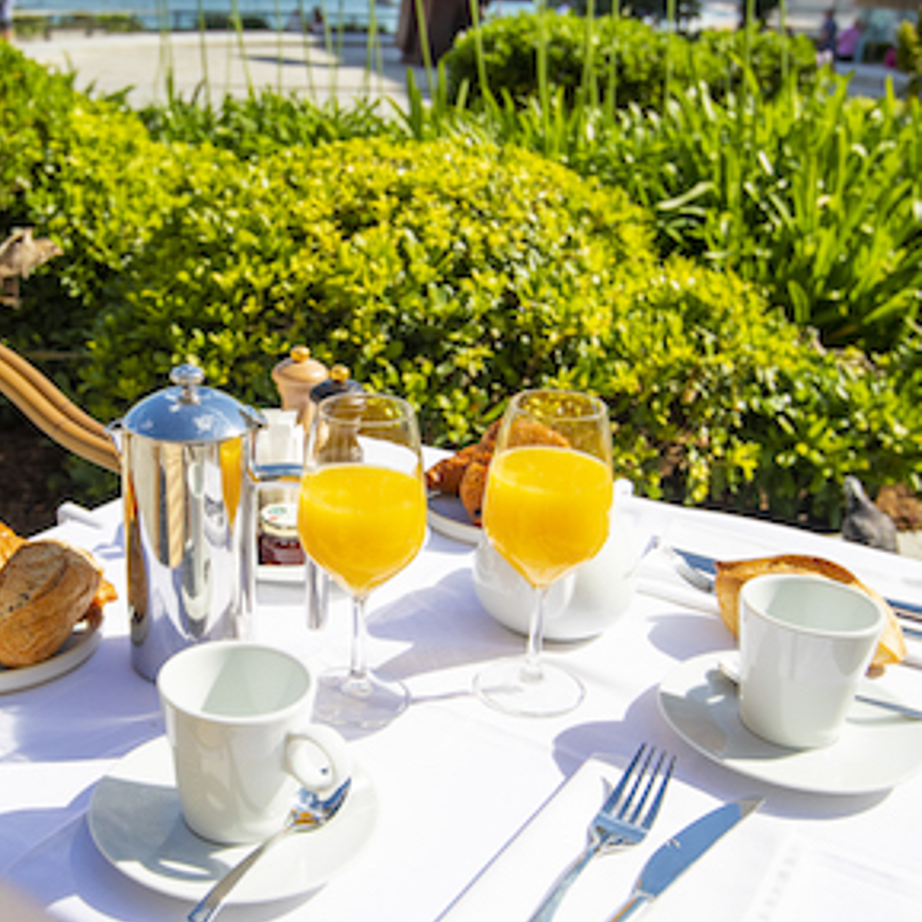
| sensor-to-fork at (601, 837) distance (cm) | 67.5 |
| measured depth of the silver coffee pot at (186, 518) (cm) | 79.6 |
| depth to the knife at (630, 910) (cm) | 62.7 |
